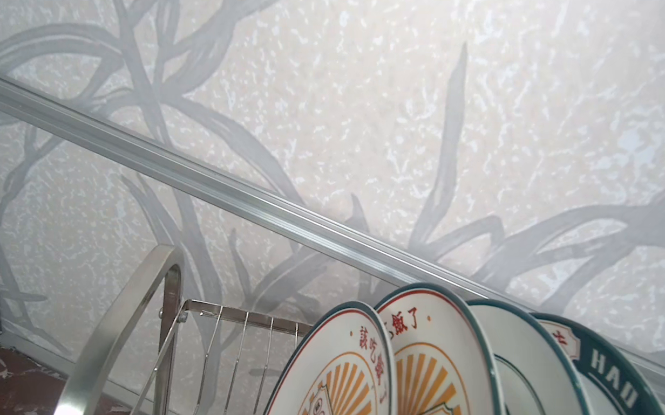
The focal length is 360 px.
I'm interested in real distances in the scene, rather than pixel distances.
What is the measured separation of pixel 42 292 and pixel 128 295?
523 millimetres

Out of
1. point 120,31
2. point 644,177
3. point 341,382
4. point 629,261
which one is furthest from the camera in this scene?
point 120,31

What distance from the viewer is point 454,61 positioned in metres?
0.354

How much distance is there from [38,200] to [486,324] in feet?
1.948

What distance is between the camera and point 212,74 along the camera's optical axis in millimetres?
411

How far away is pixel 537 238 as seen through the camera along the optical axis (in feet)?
1.247

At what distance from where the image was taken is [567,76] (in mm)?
336

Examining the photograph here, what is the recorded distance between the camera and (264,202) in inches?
16.25

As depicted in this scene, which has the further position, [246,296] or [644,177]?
[246,296]

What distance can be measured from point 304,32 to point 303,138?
9.7cm

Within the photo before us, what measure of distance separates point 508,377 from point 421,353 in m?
0.056

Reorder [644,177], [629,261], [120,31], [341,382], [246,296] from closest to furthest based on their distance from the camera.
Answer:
1. [341,382]
2. [644,177]
3. [629,261]
4. [120,31]
5. [246,296]

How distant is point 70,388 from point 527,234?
15.55 inches

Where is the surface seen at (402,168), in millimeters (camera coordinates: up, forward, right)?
(36, 393, 75)

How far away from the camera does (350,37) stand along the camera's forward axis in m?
0.369

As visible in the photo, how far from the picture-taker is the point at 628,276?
37.0 centimetres

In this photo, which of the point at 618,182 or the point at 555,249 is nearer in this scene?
the point at 618,182

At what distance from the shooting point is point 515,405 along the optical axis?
8.40 inches

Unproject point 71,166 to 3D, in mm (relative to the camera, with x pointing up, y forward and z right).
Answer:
(49, 488, -343)

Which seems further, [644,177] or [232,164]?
[232,164]

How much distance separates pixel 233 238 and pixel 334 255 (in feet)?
0.475

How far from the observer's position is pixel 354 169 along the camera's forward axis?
0.405 m

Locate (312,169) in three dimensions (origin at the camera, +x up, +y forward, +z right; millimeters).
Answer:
(38, 416, -23)
